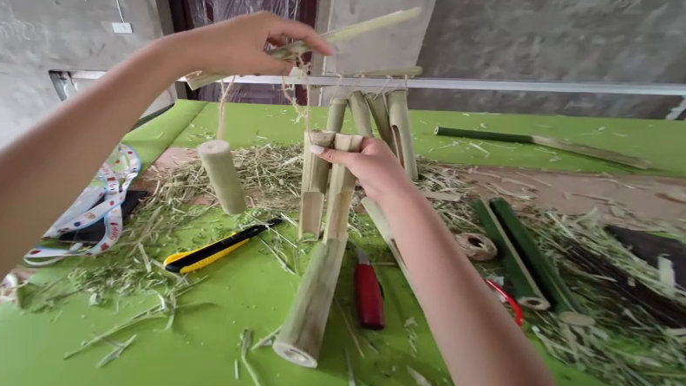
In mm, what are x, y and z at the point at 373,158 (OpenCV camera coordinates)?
(31, -49, 305)

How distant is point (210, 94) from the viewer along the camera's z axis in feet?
6.065

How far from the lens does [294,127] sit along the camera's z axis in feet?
3.261

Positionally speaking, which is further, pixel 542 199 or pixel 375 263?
pixel 542 199

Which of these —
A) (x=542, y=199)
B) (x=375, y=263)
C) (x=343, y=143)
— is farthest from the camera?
(x=542, y=199)

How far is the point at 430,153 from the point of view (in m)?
0.873

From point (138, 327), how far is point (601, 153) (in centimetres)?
128.6

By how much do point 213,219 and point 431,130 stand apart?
88.5 centimetres

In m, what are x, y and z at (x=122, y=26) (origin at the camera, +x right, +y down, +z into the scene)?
(-1.351, -1.362, 1.242)

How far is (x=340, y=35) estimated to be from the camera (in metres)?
0.243

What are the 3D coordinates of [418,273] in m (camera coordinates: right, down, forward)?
(0.067, 0.097, 0.315)

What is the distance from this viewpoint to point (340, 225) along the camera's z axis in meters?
0.409

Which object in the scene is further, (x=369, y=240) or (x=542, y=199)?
(x=542, y=199)

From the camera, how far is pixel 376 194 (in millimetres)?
315

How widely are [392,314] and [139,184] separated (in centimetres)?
54.2

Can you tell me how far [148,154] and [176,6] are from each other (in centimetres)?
169.6

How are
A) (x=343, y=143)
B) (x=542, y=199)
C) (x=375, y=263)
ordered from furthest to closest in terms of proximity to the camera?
1. (x=542, y=199)
2. (x=375, y=263)
3. (x=343, y=143)

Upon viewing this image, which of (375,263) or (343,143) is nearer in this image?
(343,143)

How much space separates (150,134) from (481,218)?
2.998 ft

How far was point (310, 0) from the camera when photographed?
1406 millimetres

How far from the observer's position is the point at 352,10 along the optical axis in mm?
1298

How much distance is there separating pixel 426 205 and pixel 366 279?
0.586 ft

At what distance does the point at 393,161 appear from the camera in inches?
12.07
